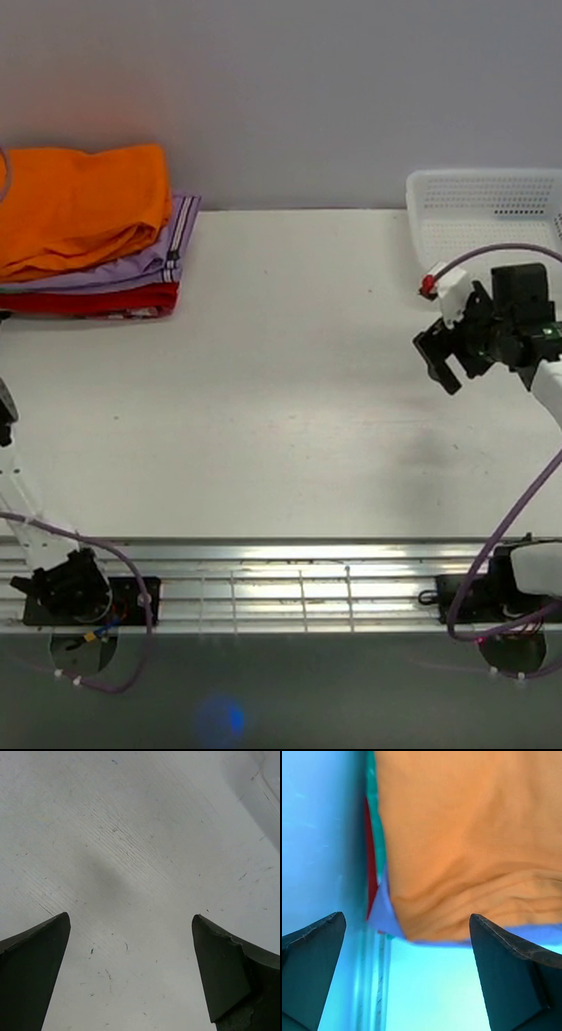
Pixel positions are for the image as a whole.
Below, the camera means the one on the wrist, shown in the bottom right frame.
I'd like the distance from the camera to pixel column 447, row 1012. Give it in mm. 367 millimetres
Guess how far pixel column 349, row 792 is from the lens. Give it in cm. 26.4 centimetres
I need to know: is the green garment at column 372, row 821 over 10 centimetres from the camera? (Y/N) Y
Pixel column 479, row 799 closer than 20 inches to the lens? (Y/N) Y
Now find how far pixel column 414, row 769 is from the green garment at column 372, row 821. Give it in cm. 8.7 centimetres
